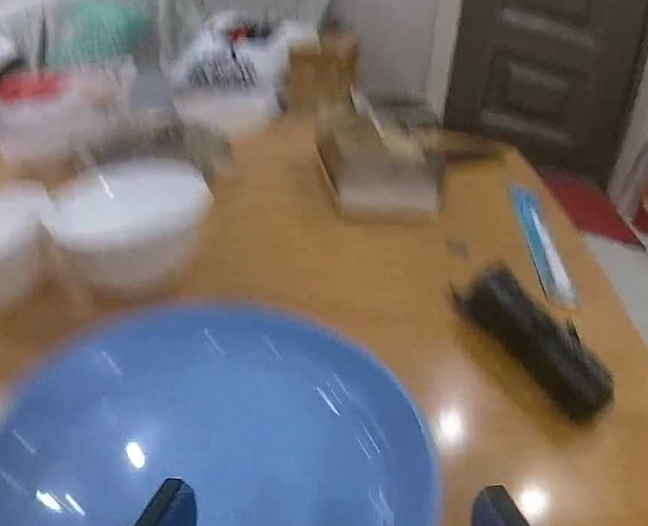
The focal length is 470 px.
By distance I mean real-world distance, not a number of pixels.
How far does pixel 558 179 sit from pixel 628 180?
349 millimetres

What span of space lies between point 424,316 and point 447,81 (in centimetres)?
167.4

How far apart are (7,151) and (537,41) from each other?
2011mm

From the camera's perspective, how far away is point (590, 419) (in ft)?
0.80

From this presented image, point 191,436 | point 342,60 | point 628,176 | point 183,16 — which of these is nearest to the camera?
point 191,436

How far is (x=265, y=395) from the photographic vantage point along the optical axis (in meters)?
0.23

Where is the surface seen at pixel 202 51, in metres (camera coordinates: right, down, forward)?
(-0.408, -0.752, 1.458)

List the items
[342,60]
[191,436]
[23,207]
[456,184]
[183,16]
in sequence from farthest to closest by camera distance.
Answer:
[183,16] > [342,60] > [456,184] > [23,207] > [191,436]

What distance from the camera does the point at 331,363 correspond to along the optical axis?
23.1 centimetres

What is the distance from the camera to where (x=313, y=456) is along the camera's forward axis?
0.20 meters

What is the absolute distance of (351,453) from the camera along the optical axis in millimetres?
200

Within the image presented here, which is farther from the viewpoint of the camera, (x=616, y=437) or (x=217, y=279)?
(x=217, y=279)

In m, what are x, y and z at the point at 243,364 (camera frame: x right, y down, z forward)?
(-0.043, 0.054, 0.244)

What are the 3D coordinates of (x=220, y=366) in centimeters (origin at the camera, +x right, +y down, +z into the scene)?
(-5.6, 5.5, 24.3)

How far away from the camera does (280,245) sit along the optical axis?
1.267 ft

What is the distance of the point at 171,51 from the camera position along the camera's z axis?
1632 millimetres

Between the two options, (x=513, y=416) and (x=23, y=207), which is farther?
(x=23, y=207)

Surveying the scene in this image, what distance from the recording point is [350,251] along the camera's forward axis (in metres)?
0.39

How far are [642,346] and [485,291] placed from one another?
16.0cm

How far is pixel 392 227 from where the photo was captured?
1.395 ft

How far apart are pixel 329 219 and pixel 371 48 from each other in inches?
59.54

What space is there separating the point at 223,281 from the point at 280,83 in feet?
4.08

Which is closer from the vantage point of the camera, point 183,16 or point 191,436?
point 191,436
